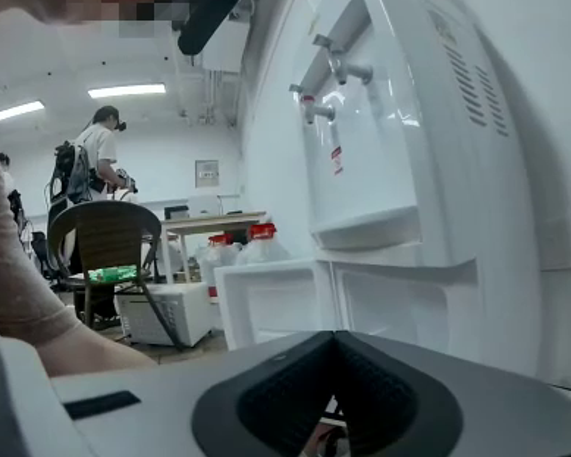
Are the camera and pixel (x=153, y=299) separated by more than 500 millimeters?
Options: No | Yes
Yes
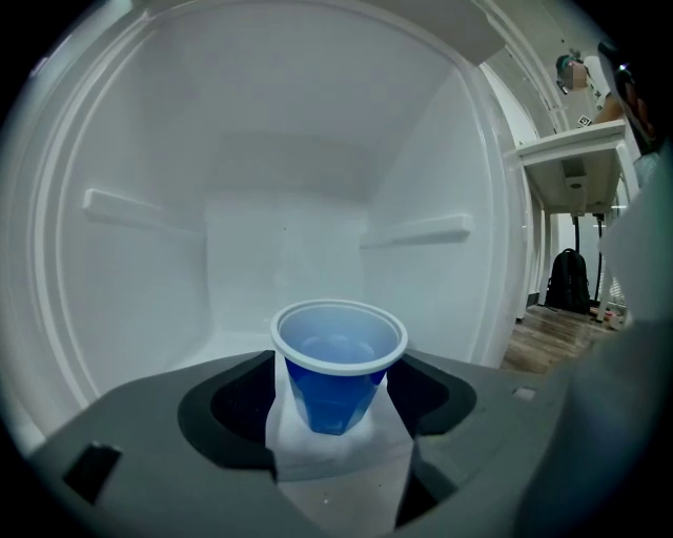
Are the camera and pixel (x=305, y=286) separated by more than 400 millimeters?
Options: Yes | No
No
